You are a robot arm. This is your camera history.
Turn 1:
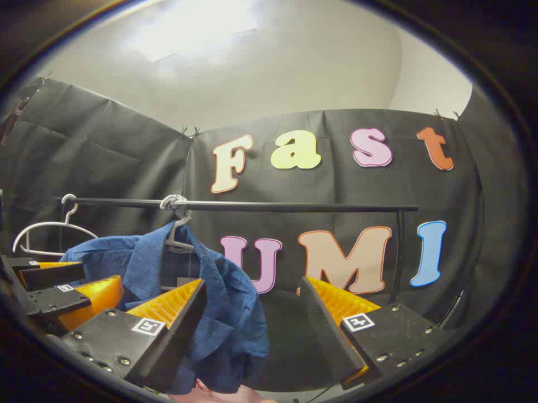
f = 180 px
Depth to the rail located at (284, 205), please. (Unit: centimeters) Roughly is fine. 29
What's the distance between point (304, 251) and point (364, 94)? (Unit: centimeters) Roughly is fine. 106
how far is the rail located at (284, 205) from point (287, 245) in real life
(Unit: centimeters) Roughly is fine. 40
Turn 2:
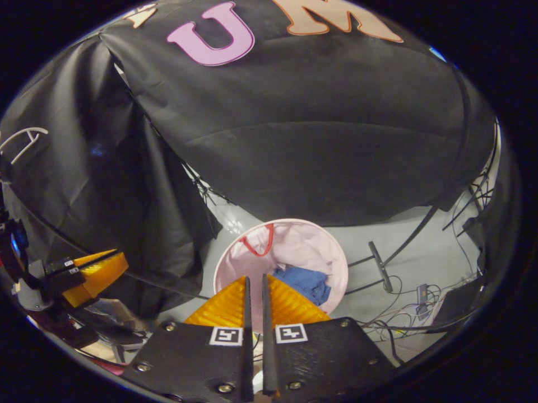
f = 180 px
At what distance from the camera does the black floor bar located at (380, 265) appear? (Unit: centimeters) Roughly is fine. 84
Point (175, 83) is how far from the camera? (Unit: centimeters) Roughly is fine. 42
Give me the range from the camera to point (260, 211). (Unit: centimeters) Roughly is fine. 92
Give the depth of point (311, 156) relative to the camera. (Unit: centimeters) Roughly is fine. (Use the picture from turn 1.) 77
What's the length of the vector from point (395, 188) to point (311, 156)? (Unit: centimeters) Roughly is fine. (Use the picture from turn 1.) 40
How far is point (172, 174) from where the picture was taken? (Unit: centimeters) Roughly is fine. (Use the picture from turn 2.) 65
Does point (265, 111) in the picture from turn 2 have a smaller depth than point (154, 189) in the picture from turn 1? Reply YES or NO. YES
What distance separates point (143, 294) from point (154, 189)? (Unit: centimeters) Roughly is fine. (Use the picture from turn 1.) 75
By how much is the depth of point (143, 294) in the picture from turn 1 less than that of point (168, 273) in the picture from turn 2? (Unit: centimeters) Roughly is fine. 46
